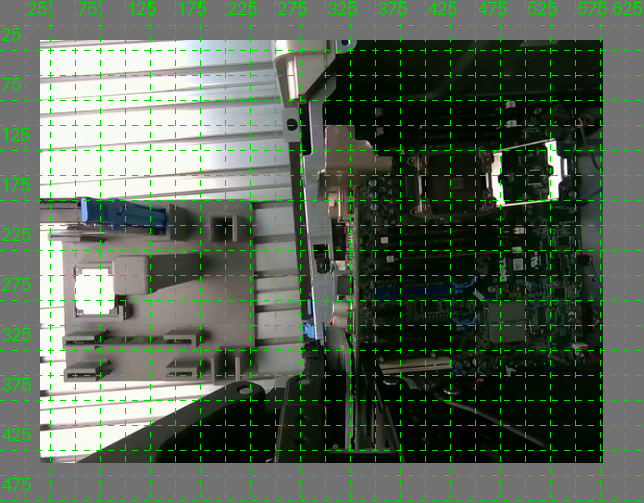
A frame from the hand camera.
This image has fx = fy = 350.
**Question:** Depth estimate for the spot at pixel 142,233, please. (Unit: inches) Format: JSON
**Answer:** {"result_in": 13.2}

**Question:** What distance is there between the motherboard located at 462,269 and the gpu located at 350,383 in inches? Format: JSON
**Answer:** {"result_in": 11.7}

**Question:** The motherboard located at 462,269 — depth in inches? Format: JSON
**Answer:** {"result_in": 15.2}

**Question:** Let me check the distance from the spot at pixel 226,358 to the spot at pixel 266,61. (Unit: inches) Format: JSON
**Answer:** {"result_in": 13.4}

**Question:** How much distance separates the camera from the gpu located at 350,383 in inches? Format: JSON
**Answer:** {"result_in": 5.2}

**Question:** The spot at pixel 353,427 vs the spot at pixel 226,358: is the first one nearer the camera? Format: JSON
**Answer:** {"result": true}

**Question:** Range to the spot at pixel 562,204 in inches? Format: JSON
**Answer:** {"result_in": 15.2}

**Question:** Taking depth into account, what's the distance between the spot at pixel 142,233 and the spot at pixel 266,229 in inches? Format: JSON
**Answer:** {"result_in": 5.1}

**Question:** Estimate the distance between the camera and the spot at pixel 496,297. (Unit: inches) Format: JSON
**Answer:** {"result_in": 15.3}

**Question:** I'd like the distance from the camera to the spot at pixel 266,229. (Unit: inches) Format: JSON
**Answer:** {"result_in": 15.8}

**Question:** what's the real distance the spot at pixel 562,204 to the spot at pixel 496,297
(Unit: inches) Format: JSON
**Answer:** {"result_in": 5.1}

